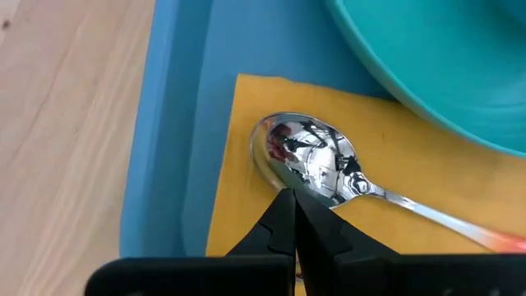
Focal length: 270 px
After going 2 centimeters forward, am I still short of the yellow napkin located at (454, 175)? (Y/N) Y
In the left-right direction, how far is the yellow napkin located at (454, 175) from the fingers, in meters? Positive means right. 0.092
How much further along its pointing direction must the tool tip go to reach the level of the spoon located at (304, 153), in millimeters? 16
